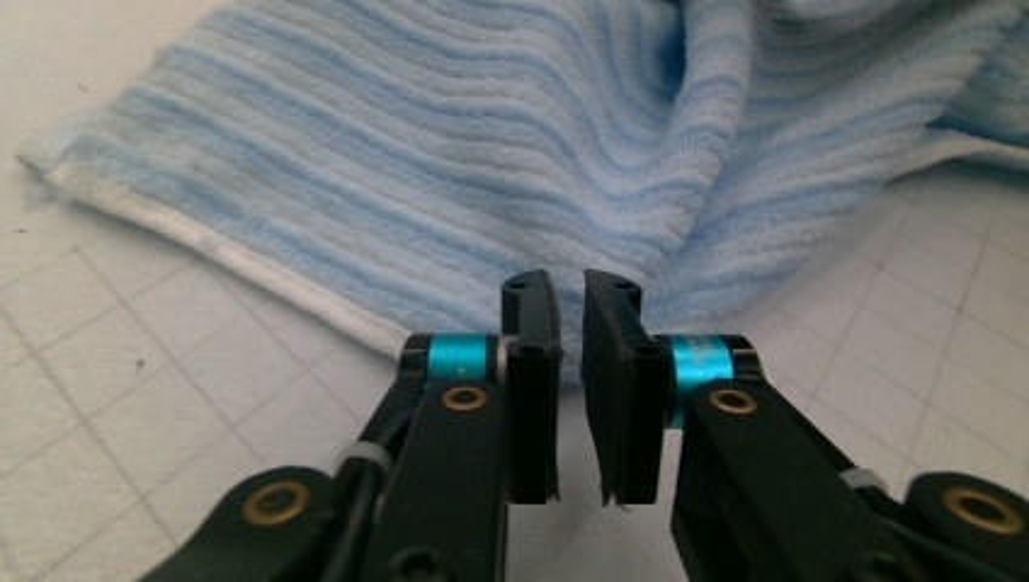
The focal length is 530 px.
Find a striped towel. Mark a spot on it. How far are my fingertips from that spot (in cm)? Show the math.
Where the fingertips would meet: pixel (559, 325), depth ≈ 11.4 cm
Striped towel: pixel (394, 151), depth ≈ 16.1 cm
Ahead = object depth - fingertip depth = 16.1 - 11.4 = 4.7 cm
Right of the fingertips ≈ -4.7 cm
Down from the fingertips ≈ -5.0 cm
Distance = √(ahead² + right² + down²) = √(4.7² + (-4.7)² + (-5.0)²) = 8.3 cm
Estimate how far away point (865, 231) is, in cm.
17.2
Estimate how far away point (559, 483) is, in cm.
11.5
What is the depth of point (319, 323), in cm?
13.3
